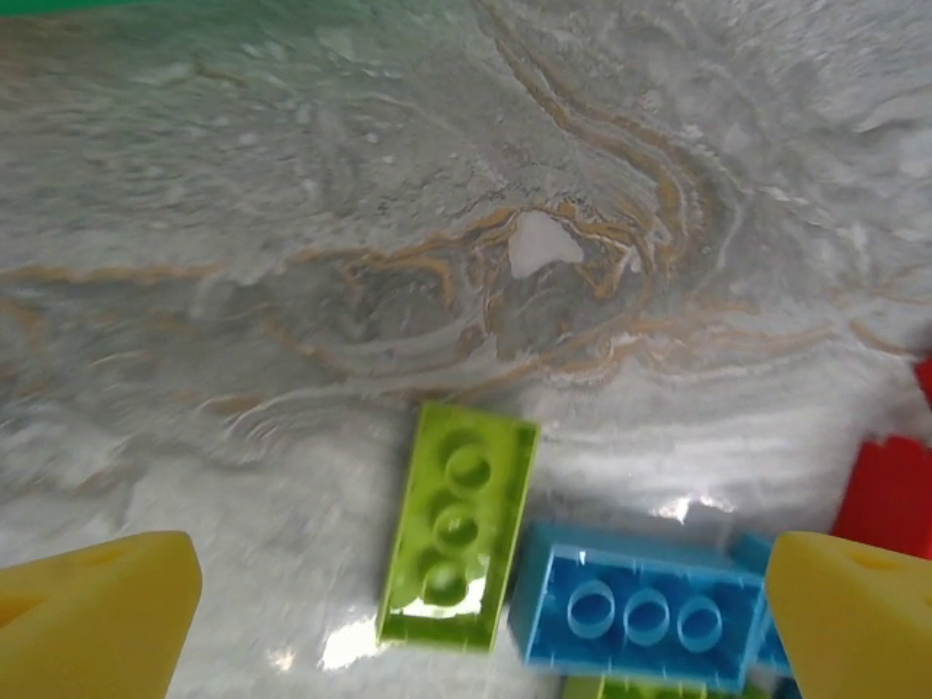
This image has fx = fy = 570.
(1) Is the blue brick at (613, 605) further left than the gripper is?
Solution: no
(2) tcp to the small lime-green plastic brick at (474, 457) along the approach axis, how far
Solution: approx. 5.6 centimeters
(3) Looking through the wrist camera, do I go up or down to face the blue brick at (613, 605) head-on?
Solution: down
